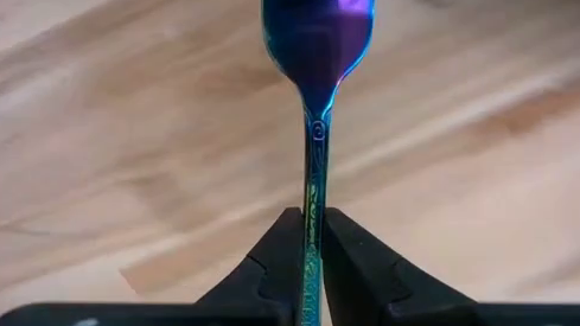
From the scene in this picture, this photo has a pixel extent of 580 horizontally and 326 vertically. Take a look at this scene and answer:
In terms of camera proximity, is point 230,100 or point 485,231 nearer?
point 230,100

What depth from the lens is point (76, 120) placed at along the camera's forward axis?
0.118 m

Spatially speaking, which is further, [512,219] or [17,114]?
[512,219]

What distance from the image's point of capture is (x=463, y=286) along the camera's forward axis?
0.581ft

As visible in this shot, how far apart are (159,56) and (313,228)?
0.068 m

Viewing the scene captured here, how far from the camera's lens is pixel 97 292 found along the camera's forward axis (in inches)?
5.88

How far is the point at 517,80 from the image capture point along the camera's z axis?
0.133 meters

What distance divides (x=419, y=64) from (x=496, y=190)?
0.065 m

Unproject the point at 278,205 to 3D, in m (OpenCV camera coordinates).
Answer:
(-0.005, 0.016, 0.143)

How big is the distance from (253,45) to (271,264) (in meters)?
0.070

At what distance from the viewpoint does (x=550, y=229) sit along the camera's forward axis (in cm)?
16.9

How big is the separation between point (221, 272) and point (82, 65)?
0.298ft

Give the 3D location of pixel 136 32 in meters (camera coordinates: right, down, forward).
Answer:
(-0.044, -0.038, 0.109)

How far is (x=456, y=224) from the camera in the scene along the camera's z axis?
159 mm

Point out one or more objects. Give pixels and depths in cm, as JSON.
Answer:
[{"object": "fork", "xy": [312, 146], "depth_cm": 8.8}]

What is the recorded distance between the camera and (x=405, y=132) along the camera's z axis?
13.6 centimetres

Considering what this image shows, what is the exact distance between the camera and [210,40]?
0.113 meters

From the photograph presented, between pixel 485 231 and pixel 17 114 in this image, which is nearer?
pixel 17 114
